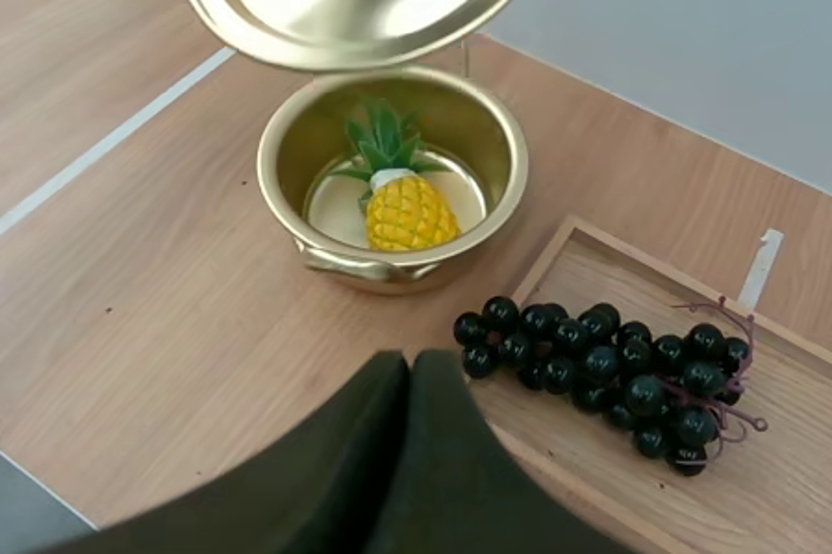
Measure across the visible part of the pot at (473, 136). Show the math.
Real span ≈ 15.8 cm
Edges: (265, 198), (527, 162)
Span in the image = √((527 − 265)² + (198 − 162)²) = 264 px
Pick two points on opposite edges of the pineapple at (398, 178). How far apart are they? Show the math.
Real span ≈ 5.4 cm
Edges: (360, 198), (431, 161)
Span in the image = √((431 − 360)² + (198 − 161)²) = 80 px
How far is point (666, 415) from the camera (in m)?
0.398
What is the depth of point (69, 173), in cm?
50.4
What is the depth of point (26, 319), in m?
0.433
